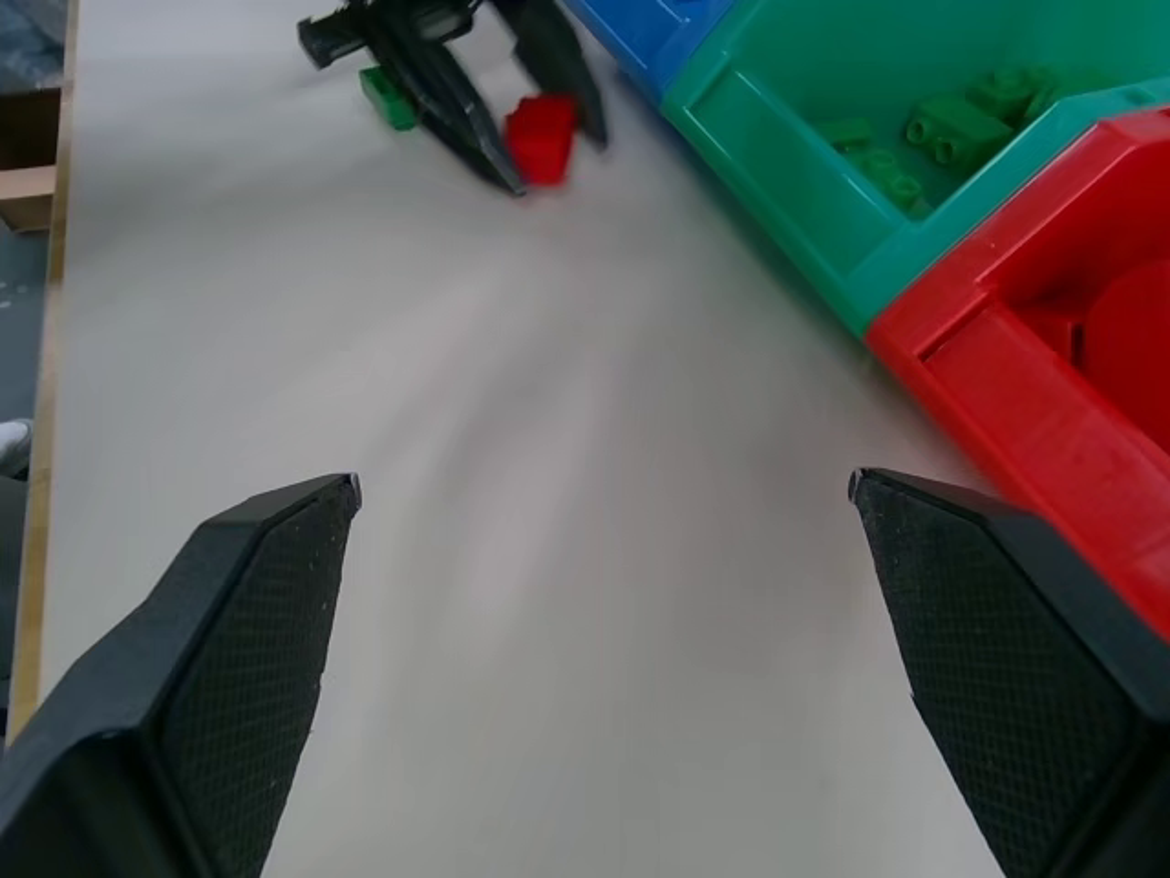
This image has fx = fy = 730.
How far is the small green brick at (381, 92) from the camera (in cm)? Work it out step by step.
Actual span ≈ 3.0 cm
Edge pixels: (361, 69), (412, 127)
Span in pixels = √((412 - 361)² + (127 - 69)²) = 77 px
Depth = focal length · actual span / span in pixels = 730 · 3.0 / 77 = 28.4 cm
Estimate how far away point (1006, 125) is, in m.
0.27
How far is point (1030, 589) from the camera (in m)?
0.07
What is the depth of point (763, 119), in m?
0.23
